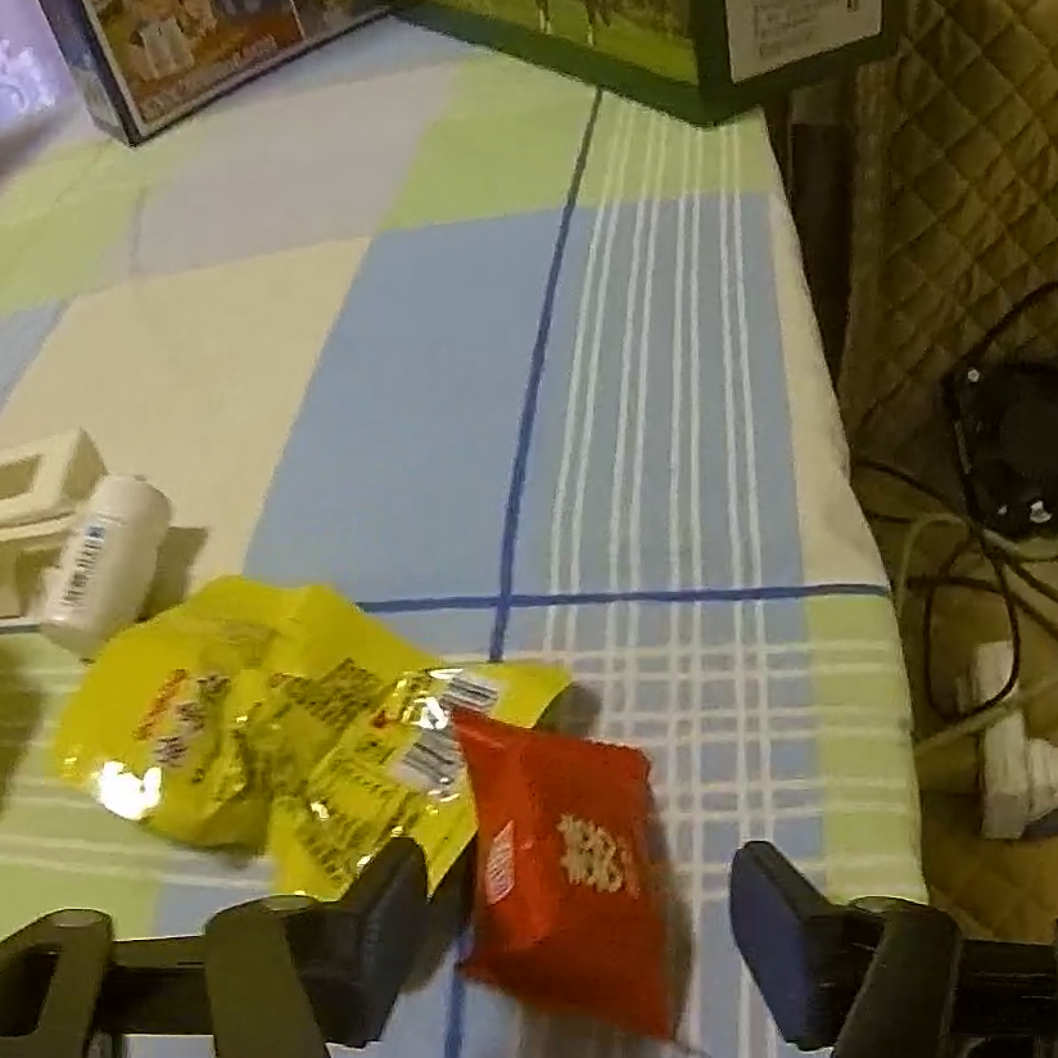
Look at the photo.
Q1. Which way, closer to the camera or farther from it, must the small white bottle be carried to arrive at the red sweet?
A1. closer

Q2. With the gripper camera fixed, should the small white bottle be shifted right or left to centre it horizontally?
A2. right

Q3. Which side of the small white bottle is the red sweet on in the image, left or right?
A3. right

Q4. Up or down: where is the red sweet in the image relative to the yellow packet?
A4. down

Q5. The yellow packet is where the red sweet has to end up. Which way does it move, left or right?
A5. left

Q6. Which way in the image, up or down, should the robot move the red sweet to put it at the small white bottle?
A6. up

